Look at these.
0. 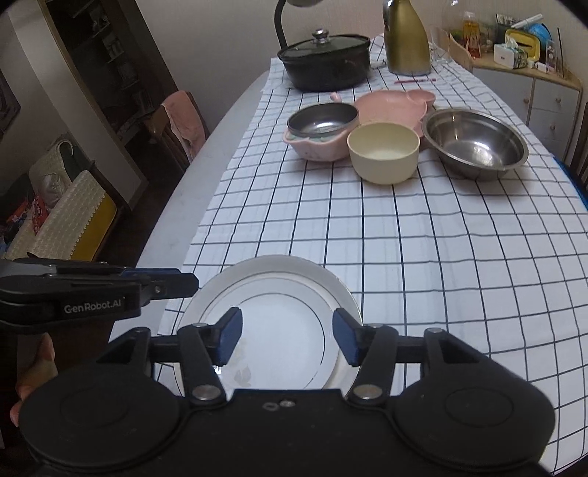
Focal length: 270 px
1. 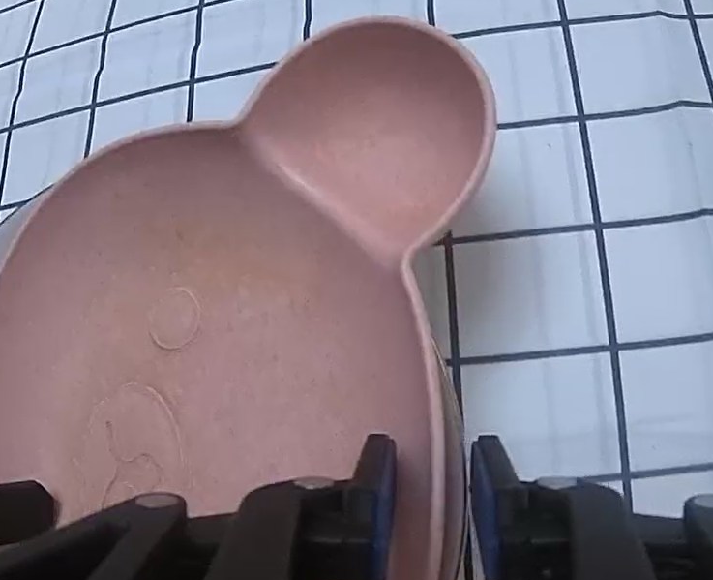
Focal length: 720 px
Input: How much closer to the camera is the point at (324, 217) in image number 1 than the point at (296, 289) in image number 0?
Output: 0.132 m.
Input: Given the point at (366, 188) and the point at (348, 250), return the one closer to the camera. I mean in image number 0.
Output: The point at (348, 250).
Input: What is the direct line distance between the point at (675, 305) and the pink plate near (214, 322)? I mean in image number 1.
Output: 0.134 m.
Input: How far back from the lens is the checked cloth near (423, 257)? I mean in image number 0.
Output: 0.299 m.
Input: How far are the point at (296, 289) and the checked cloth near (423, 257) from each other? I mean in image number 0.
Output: 0.156 m.
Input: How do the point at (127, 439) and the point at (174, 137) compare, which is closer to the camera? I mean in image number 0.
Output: The point at (127, 439).
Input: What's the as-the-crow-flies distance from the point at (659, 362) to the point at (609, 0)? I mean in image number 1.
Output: 0.131 m.
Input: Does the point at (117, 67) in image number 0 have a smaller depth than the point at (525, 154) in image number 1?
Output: No.
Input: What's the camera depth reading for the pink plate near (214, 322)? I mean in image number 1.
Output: 0.191 m.
